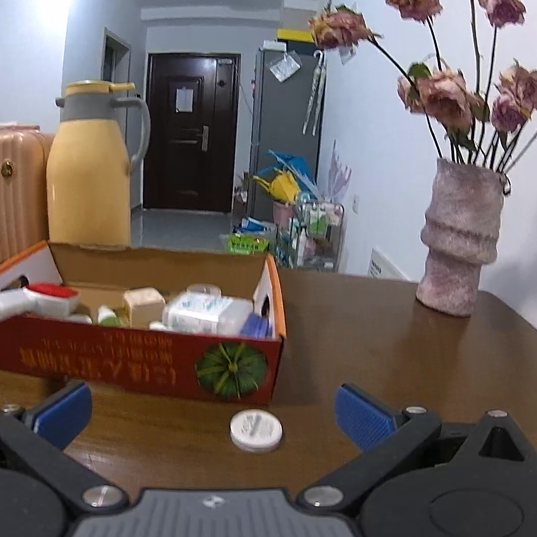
the white round lid grip opening (m): 0.042
the pink vase at (459, 246) → the white round lid at (257, 431) length (m): 0.426
measured depth of the red box (m): 0.314
estimated depth of the white round lid (m): 0.280
